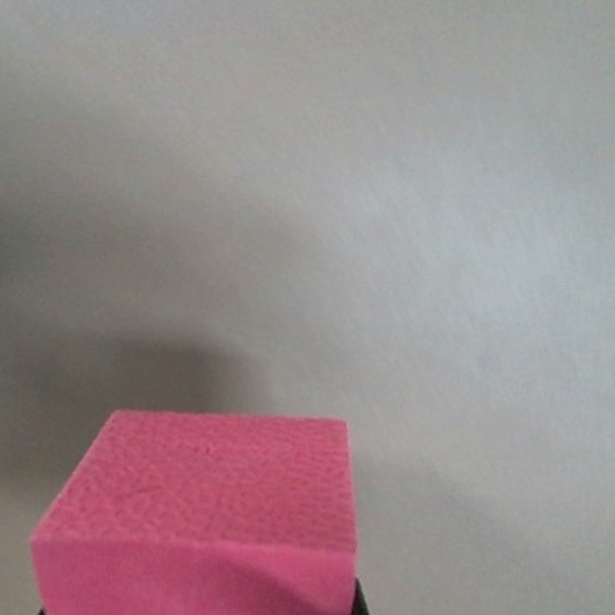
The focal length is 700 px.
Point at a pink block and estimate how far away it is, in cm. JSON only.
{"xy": [196, 543], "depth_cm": 11.9}
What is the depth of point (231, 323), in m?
0.254
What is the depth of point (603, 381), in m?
0.253
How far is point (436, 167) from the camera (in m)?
0.242
